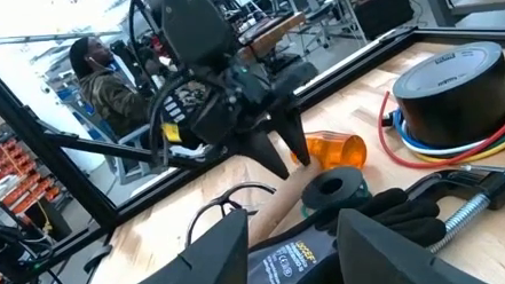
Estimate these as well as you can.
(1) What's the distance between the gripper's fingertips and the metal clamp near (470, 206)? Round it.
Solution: 24cm
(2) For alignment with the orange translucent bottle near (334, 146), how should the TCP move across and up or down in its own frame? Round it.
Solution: 8cm right / 8cm down
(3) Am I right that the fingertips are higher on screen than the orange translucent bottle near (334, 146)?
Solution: no
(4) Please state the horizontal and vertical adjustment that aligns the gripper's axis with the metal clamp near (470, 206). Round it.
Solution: 16cm right / 8cm down
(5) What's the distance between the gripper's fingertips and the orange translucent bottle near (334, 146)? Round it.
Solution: 35cm
